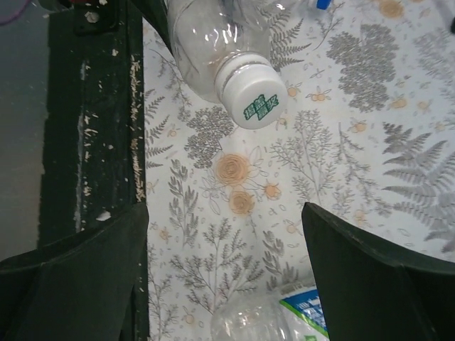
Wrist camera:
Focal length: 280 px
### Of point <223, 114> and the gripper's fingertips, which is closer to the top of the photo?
Point <223, 114> is closer to the top edge than the gripper's fingertips.

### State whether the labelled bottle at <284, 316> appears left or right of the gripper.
Right, judging by the image.

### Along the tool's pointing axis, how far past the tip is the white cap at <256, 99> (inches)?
1.0 inches or so.

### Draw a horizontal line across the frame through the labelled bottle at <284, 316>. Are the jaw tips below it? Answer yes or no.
No.

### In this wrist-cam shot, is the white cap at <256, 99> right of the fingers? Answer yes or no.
Yes.

